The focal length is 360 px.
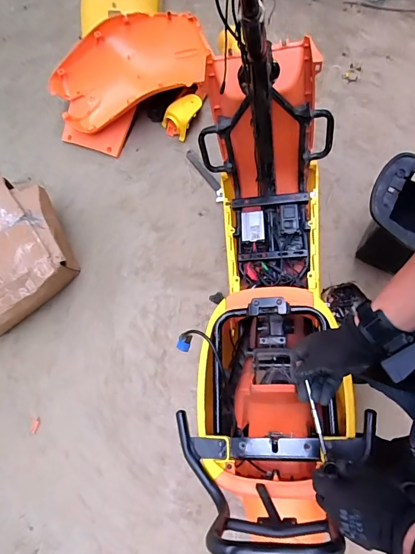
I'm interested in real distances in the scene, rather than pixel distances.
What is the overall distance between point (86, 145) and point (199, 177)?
450mm

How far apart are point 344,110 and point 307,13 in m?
0.548

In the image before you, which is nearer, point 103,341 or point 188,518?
point 188,518

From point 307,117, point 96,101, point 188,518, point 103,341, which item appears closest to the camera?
point 307,117

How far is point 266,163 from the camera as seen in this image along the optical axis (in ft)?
3.396

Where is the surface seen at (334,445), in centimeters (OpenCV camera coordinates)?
(20.6, 27.2, 56.1)

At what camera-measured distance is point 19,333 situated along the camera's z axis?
1.258 meters

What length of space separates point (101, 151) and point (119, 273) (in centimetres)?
48.9

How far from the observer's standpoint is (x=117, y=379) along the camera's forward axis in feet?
3.949

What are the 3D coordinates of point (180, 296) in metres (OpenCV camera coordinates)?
(-0.093, 0.069, 1.274)

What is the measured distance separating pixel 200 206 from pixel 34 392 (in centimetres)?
87.4

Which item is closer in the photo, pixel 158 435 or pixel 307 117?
pixel 307 117

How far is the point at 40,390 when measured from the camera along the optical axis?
120.6cm

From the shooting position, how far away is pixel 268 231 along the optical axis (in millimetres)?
1089

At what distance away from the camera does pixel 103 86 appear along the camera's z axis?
4.572 ft

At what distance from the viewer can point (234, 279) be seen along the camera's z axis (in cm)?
104.2

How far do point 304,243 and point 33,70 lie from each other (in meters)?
1.399

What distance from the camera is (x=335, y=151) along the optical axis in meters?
1.404

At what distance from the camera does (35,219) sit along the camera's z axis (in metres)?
1.171

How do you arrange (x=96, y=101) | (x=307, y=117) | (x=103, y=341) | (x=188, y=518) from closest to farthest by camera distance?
(x=307, y=117) → (x=188, y=518) → (x=103, y=341) → (x=96, y=101)

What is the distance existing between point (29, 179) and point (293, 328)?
115.7cm

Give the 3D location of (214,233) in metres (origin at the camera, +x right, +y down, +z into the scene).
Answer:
(0.029, -0.162, 1.359)
